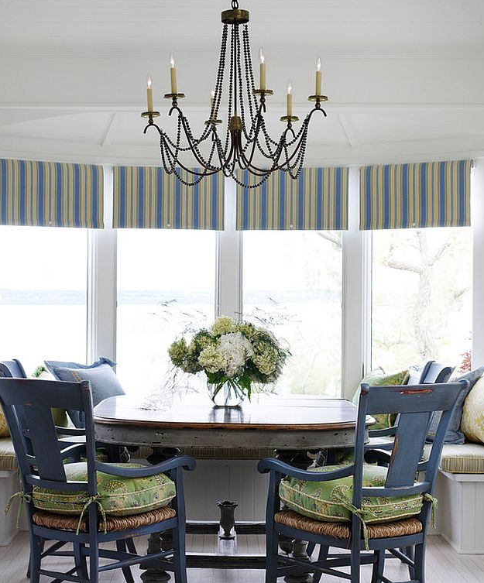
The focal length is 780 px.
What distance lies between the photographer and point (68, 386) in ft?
9.53

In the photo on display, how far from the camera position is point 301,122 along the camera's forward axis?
530 centimetres

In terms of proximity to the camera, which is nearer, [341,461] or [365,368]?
[341,461]

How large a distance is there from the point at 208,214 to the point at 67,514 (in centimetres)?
284

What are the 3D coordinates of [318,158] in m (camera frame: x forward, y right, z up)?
(5.51, 0.54, 0.94)

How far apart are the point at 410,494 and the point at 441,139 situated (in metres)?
2.90

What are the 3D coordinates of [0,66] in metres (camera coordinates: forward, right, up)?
(4.76, -1.48, 1.38)

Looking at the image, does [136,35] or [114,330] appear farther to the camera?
[114,330]

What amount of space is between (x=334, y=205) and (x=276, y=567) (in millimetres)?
2933

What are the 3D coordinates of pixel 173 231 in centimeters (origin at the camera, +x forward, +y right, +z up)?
(558, -49, 43)

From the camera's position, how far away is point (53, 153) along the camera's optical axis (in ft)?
17.6

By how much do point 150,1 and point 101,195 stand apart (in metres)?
1.52

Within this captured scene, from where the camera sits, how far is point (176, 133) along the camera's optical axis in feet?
17.8

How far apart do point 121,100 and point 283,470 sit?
2.67 m

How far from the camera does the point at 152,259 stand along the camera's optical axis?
556 centimetres

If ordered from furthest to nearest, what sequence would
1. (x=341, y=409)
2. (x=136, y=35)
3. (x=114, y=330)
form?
(x=114, y=330), (x=136, y=35), (x=341, y=409)

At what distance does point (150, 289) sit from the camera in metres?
5.56

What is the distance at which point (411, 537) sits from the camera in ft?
10.1

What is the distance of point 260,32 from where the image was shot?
15.1 ft

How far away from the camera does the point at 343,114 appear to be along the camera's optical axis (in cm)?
528

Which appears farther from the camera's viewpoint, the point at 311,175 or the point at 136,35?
the point at 311,175

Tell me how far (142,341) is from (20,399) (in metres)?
2.53

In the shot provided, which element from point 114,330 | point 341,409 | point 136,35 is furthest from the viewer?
point 114,330
